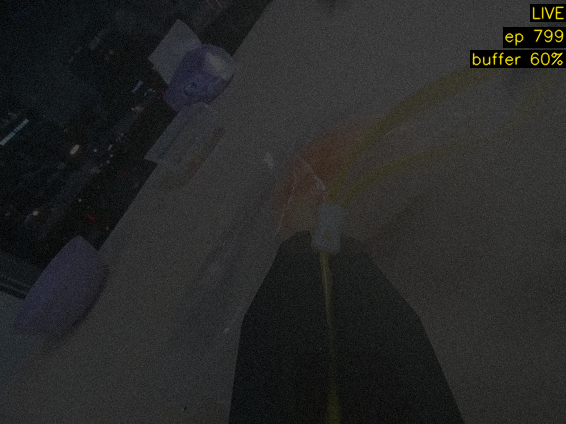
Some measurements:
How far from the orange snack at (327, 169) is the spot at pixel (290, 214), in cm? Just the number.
2.9
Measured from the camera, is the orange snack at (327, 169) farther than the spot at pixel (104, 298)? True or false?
False.
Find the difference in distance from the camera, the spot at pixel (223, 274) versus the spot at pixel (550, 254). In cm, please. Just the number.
13.2
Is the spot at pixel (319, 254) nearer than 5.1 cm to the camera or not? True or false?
False.
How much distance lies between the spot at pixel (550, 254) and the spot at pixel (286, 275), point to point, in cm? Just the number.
11.5
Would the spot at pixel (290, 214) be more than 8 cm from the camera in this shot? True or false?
True.
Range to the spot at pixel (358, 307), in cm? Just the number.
6.5
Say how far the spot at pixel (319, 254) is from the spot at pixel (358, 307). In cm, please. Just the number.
1.8
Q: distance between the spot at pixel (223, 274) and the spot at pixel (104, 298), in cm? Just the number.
25.5
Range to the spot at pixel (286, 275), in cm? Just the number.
7.1
